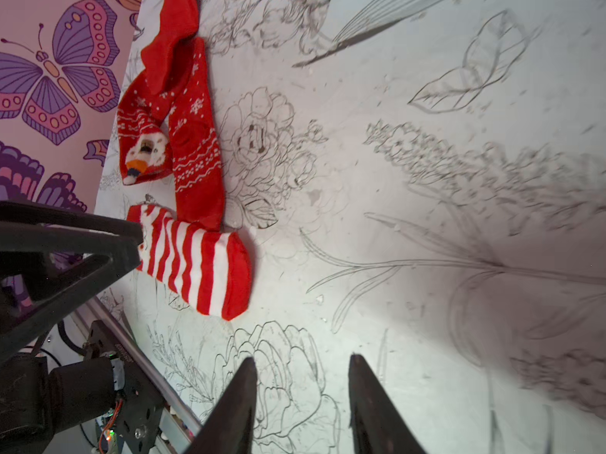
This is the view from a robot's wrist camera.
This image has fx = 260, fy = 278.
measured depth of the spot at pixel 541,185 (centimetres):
13.5
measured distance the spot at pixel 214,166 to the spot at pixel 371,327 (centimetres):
21.0
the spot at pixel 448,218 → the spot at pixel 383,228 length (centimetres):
3.9
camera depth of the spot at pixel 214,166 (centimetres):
27.3
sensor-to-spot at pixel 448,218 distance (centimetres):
15.7
